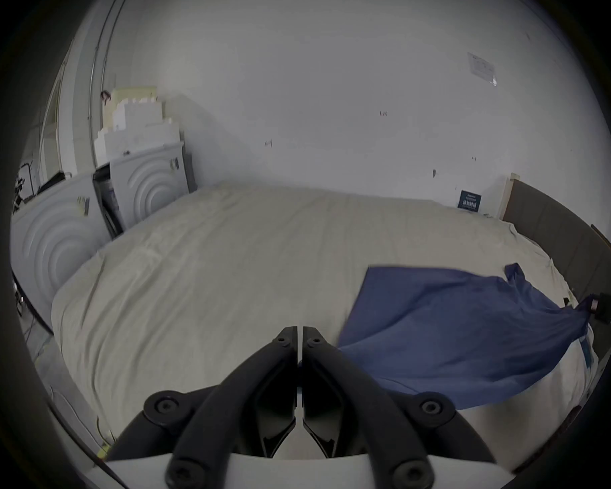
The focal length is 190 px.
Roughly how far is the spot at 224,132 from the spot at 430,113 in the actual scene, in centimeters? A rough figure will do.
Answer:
about 124 cm
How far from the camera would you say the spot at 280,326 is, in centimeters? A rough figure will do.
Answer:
about 30 cm
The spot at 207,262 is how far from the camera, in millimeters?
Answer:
about 437 mm
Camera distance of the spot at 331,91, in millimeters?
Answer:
about 800 mm
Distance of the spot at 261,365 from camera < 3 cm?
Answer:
no
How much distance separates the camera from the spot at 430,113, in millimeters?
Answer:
about 727 mm
